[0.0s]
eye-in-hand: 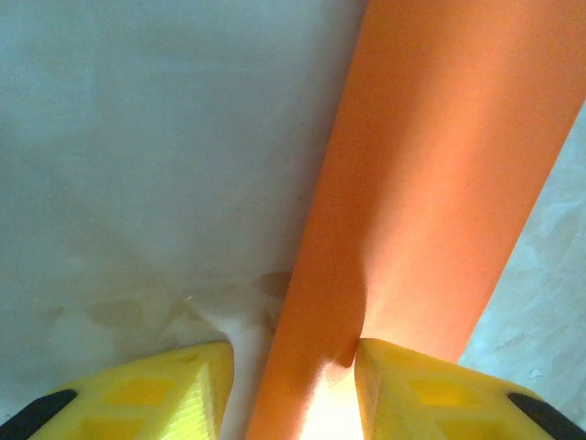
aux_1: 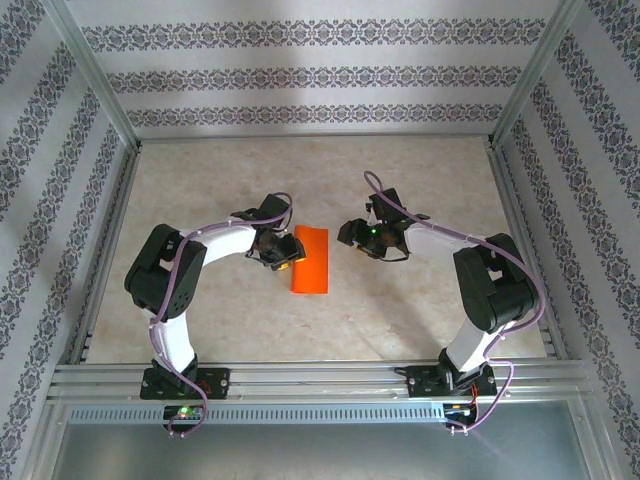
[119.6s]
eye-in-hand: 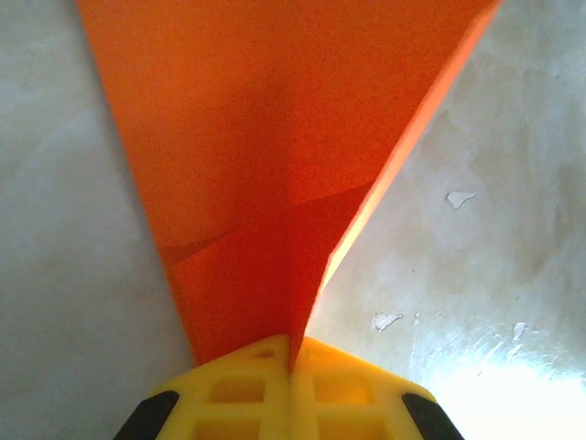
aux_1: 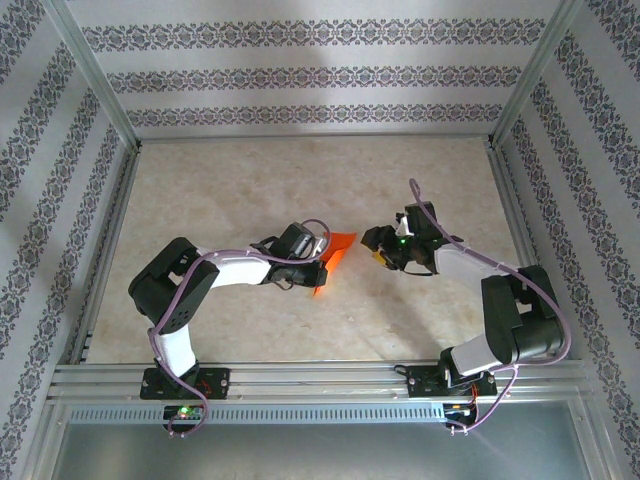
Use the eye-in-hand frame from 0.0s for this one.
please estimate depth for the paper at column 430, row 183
Roughly 9.1 centimetres.
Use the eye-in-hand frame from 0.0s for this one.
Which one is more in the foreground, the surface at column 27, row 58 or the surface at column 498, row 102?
The surface at column 27, row 58.
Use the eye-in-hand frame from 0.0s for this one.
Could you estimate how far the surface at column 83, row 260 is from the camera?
Roughly 6.7 centimetres.
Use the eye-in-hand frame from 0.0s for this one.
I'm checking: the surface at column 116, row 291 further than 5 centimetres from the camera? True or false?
True.
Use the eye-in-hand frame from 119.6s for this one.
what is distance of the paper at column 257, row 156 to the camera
Roughly 8.3 centimetres.
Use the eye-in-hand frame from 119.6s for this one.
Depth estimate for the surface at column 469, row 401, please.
Roughly 13.9 centimetres.
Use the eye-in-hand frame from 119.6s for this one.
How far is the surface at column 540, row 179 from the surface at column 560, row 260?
Roughly 4.4 centimetres.
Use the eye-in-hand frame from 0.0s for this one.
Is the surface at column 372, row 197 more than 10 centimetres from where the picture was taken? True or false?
False.
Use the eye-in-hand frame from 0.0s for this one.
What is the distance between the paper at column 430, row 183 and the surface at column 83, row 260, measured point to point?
Roughly 8.0 centimetres.
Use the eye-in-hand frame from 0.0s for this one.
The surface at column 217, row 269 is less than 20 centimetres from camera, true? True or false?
True.
